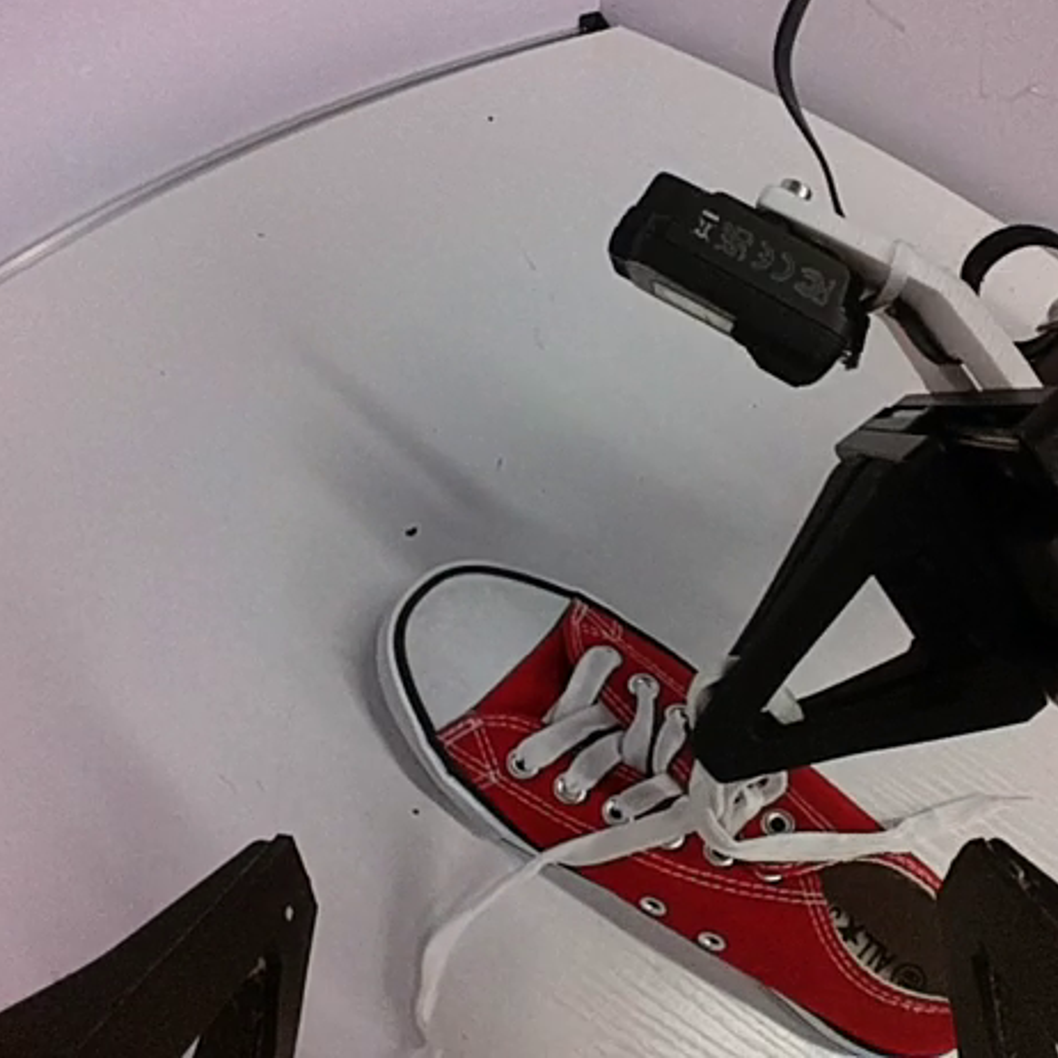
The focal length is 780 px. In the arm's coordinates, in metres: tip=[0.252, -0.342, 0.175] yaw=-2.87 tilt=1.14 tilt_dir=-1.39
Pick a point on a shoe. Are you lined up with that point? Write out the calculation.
Shoe: at (546, 713)
Spot straight below the gripper: (546, 973)
Gap right in the picture ≈ -0.006 m
Gap up in the picture ≈ 0.079 m
Picture right, in the arm's axes = (cos(yaw), sin(yaw)) = (cos(-2.87), sin(-2.87)) = (-0.963, -0.268)
Picture up, in the arm's axes = (-sin(yaw), cos(yaw)) = (0.268, -0.963)
Move = gap right · picture right + gap up · picture up = -0.006 · (-0.963, -0.268) + 0.079 · (0.268, -0.963) = (0.027, -0.074) m
New position = tip + move = (0.252, -0.342) + (0.027, -0.074) = (0.279, -0.416) m
Distance to move = √(0.027² + (-0.074)²) = 0.079 m
Lined up (within 0.02 m)? 0.079 ≥ 0.02, so no
